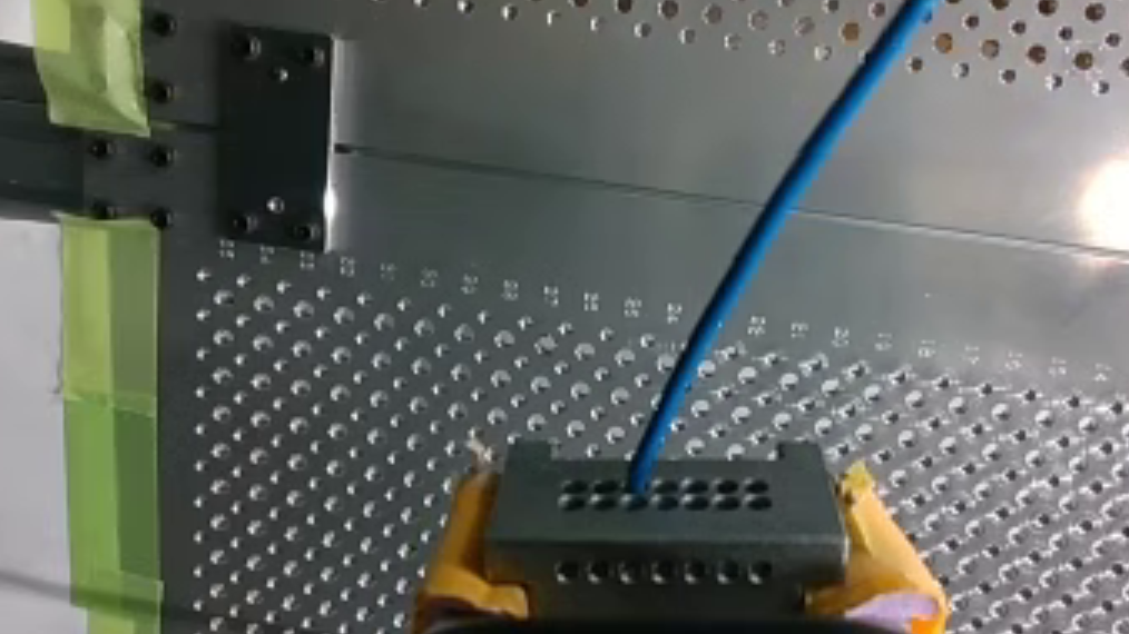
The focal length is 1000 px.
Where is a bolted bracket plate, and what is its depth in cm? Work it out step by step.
Pixel: (272, 65)
Edge pixels: (275, 31), (275, 245)
Span in the image = 245 - 31 = 214 px
True span ~ 9.7 cm
Depth = focal length * true span / span in the image = 1000 * 9.7 / 214 = 45.3 cm
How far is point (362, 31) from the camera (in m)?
0.458
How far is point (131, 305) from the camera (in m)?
0.502
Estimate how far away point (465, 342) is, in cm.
49.1
